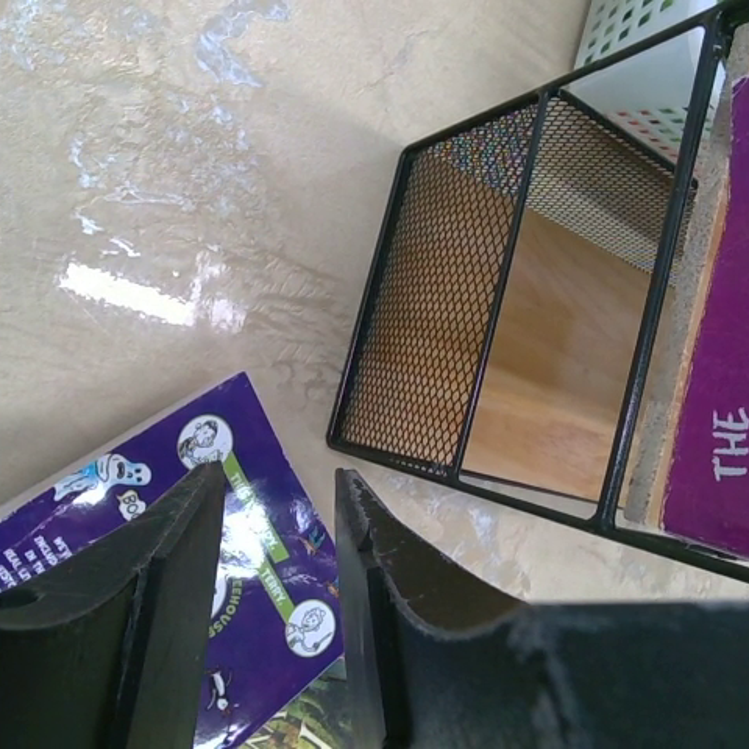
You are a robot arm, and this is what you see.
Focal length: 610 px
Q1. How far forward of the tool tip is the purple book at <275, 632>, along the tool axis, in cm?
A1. 0.7 cm forward.

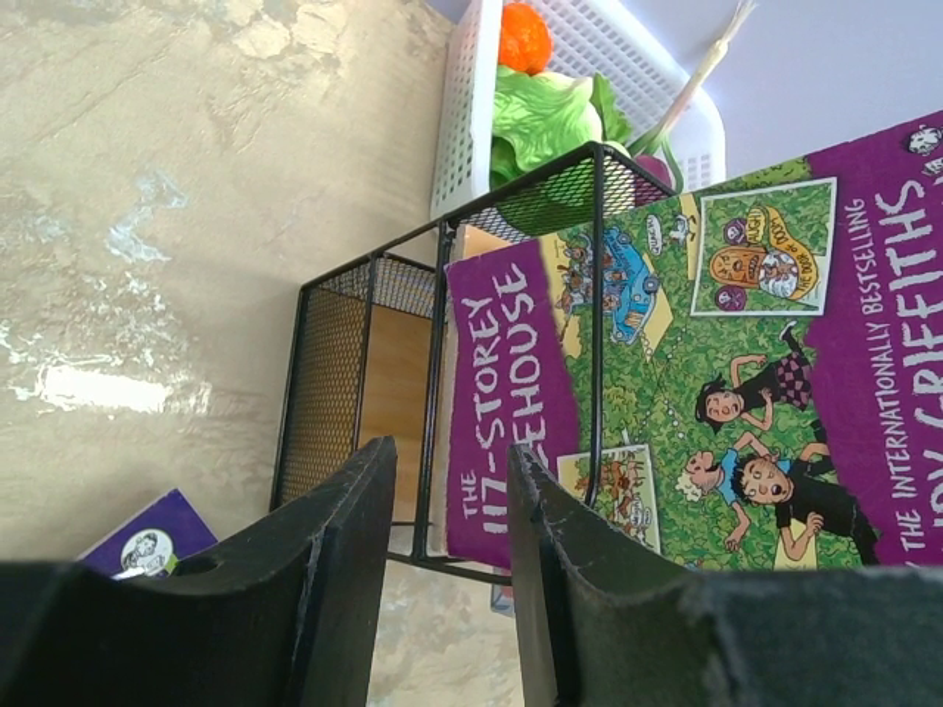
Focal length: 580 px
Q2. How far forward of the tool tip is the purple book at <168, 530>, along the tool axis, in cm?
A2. 4.8 cm forward.

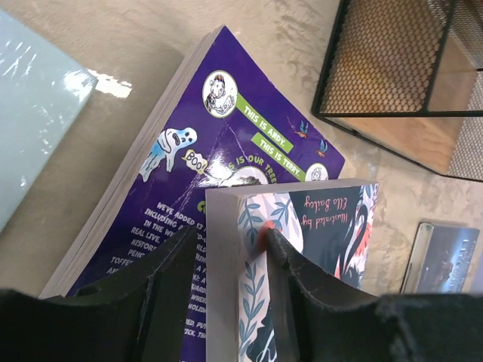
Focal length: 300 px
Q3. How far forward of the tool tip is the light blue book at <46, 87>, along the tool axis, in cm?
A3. 4.1 cm forward.

